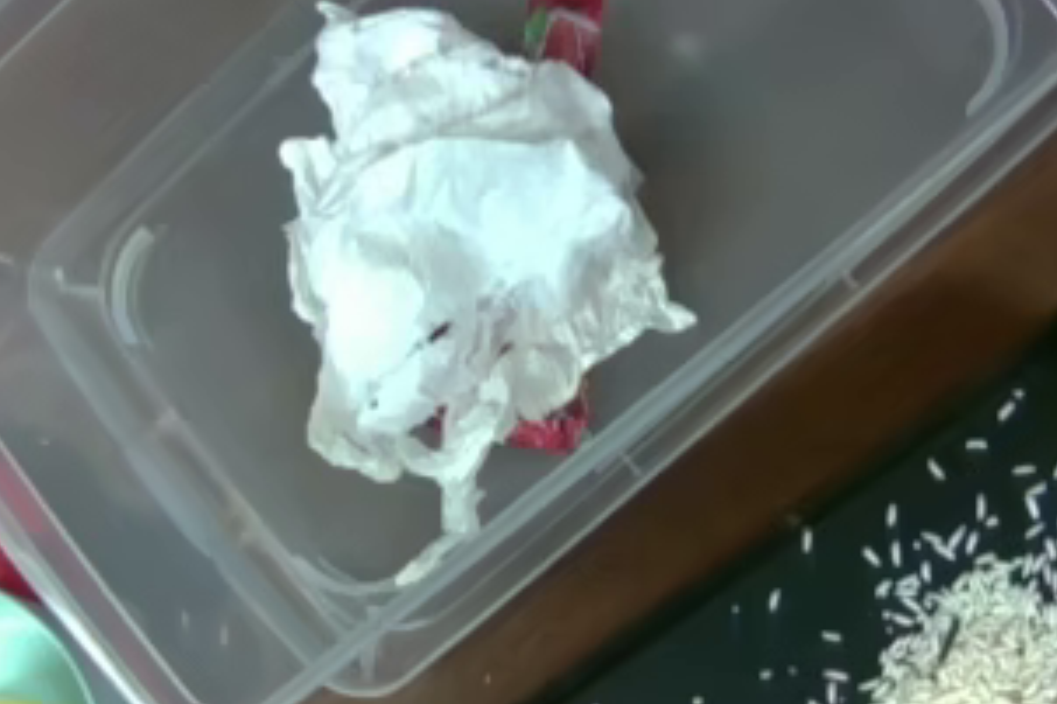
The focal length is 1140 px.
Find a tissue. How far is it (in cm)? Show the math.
Pixel: (470, 239)
Opposite edges: (303, 317), (634, 193)
Size in pixels = √((634 - 303)² + (317 - 193)²) = 353 px
Physical size ≈ 9.9 cm
Depth = focal length × physical size / size in pixels = 1140 × 9.9 / 353 = 32.0 cm
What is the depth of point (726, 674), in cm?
34.4
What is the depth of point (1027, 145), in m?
0.332
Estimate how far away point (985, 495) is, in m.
0.334
